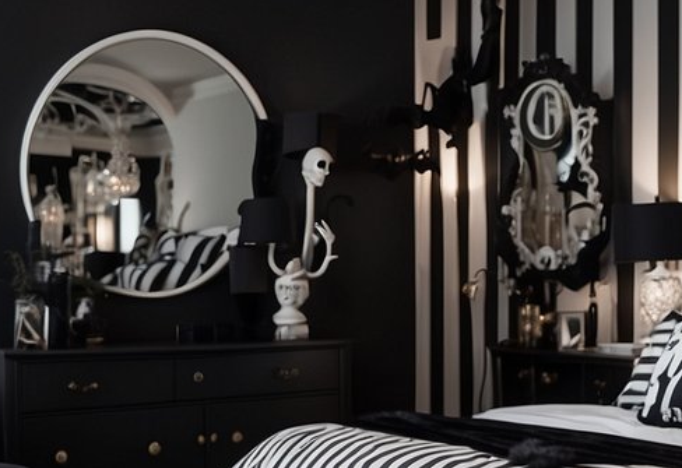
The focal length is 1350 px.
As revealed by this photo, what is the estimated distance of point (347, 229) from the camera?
5877mm

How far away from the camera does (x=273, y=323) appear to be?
5.53 meters

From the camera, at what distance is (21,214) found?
5.02 metres

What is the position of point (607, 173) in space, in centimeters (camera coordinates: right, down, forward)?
(116, -26, 580)

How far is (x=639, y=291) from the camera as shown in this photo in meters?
5.51

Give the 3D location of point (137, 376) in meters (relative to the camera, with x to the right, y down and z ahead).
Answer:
(-0.69, 0.49, 4.74)

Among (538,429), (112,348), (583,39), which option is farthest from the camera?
(583,39)

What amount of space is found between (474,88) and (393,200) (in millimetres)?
715

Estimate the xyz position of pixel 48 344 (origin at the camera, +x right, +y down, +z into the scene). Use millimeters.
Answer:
(-975, 377, 4677)

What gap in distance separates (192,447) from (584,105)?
2284 millimetres

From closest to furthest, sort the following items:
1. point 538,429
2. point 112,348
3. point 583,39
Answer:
point 538,429 < point 112,348 < point 583,39

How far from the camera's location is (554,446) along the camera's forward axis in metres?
3.01

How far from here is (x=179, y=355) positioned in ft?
15.9

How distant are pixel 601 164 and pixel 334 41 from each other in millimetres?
1258

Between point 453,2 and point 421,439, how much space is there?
3.09 m

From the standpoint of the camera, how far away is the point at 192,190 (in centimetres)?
534

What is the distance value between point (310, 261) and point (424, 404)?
0.93 m

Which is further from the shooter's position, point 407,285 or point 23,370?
point 407,285

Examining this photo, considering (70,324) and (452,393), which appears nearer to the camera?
(70,324)

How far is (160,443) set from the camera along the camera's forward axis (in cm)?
478

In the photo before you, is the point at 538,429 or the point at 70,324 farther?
the point at 70,324

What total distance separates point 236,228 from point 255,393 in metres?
0.76

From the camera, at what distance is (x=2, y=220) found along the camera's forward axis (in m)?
4.97
